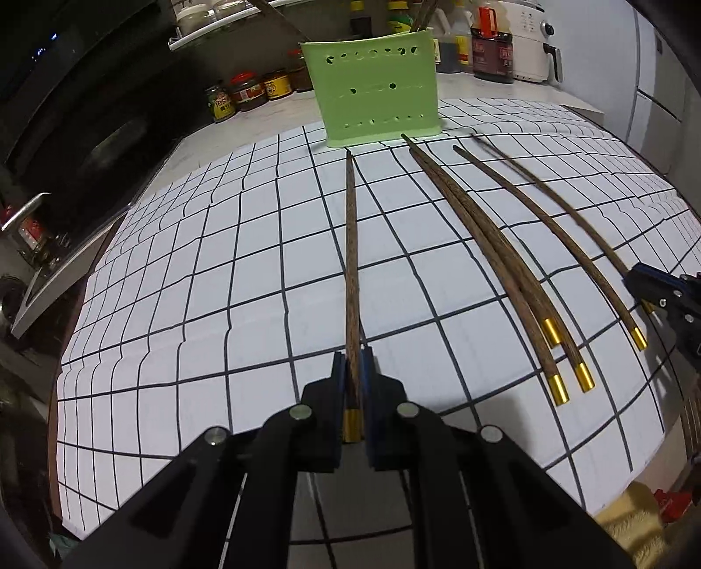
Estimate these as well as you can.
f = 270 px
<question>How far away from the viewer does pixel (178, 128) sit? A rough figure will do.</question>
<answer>59 centimeters</answer>
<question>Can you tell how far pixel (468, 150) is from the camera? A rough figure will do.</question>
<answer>23 centimeters</answer>
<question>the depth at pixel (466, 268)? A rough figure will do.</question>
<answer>15 centimeters</answer>
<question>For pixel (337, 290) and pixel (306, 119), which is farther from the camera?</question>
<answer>pixel (306, 119)</answer>
